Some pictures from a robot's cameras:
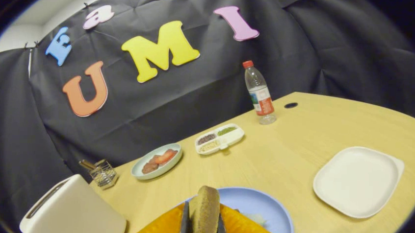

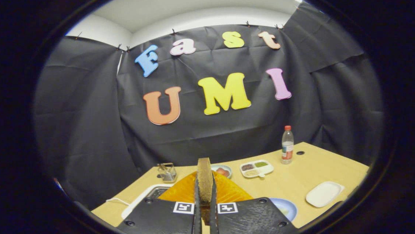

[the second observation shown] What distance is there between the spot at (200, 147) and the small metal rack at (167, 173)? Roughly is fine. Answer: 14 in.
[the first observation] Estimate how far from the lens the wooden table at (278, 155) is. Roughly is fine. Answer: 12 in.
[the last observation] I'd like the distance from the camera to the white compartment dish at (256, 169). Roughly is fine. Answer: 20 in.
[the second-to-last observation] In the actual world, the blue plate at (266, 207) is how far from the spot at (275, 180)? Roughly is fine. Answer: 3 in.
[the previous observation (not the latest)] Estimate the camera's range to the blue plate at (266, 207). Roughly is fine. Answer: 7 in.
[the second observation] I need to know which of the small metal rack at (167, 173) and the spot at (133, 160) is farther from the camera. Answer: The spot at (133, 160).
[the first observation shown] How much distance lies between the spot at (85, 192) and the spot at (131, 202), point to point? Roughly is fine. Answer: 7 in.
